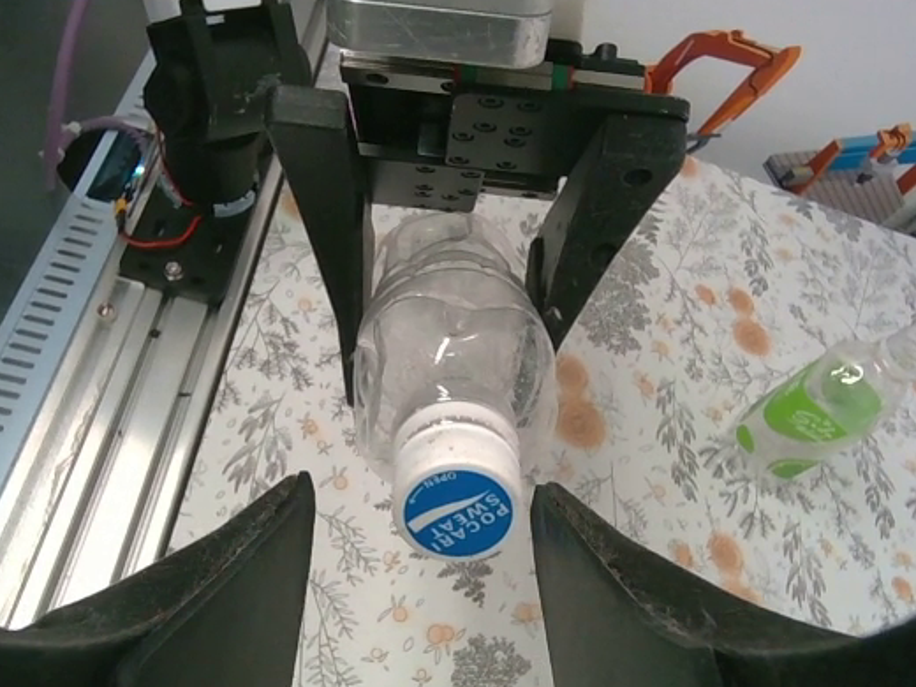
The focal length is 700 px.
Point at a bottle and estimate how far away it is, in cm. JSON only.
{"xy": [832, 406], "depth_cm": 45.8}
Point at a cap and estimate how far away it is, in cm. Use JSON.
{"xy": [458, 490], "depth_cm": 14.8}
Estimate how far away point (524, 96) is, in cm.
17.3
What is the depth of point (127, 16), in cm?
58.2
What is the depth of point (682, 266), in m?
0.642
